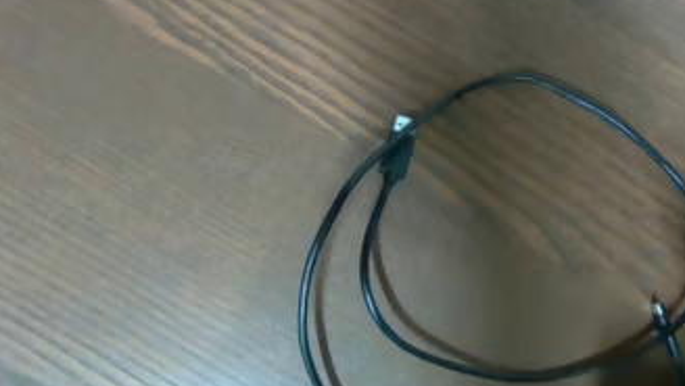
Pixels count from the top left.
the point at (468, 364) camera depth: 0.365 meters
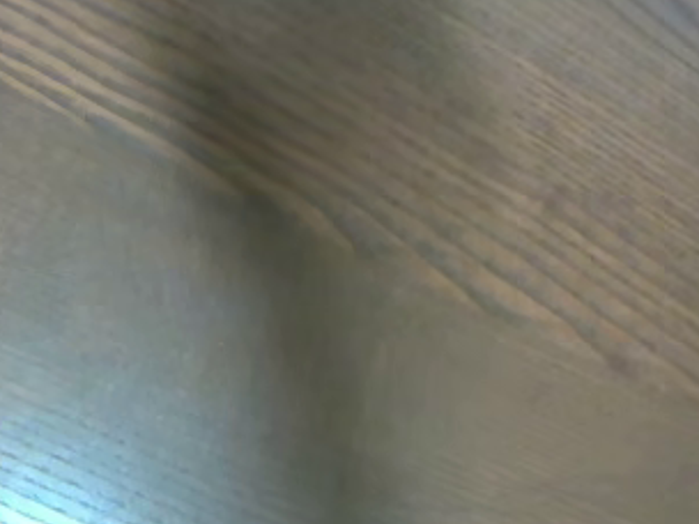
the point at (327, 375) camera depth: 0.375 meters
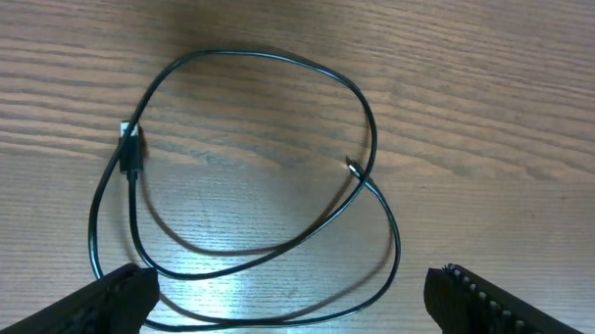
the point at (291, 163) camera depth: 0.266 meters
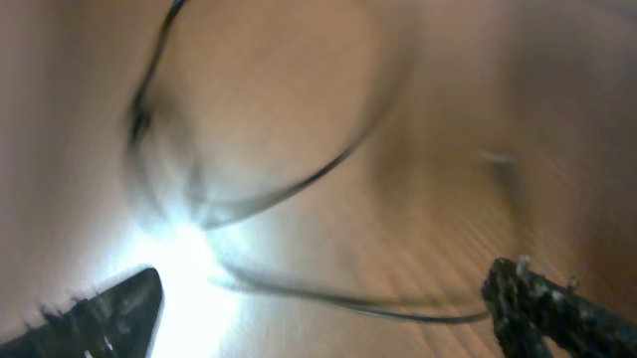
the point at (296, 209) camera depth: 0.240 meters
